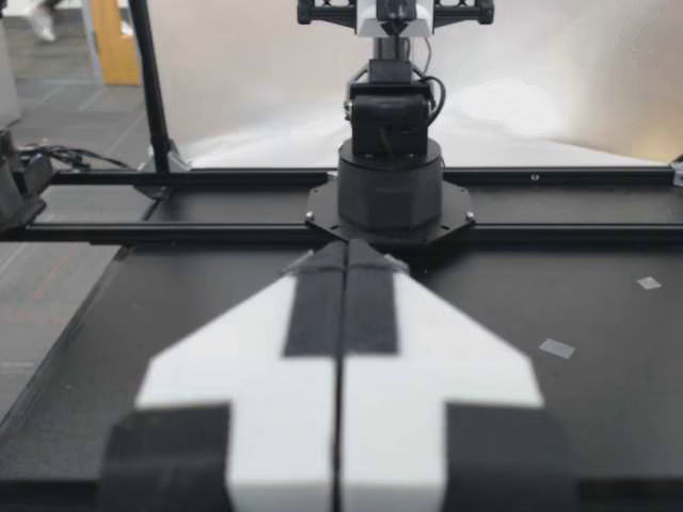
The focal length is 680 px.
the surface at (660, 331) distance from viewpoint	64 cm
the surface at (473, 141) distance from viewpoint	107 cm
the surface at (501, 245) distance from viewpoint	80 cm
